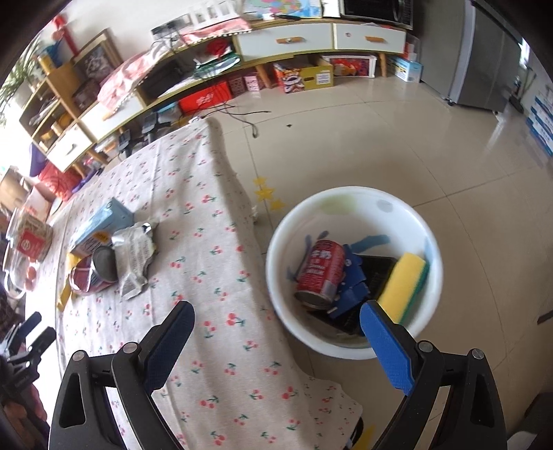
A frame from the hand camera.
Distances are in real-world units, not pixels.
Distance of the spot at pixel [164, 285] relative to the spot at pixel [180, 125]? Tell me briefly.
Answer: Approximately 1.048 metres.
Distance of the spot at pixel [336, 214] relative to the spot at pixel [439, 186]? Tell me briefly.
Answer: Approximately 0.579 metres.
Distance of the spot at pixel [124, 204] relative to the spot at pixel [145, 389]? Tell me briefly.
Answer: Approximately 0.331 metres.
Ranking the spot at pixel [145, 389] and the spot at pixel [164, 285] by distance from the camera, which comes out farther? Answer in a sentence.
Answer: My answer is the spot at pixel [164, 285].
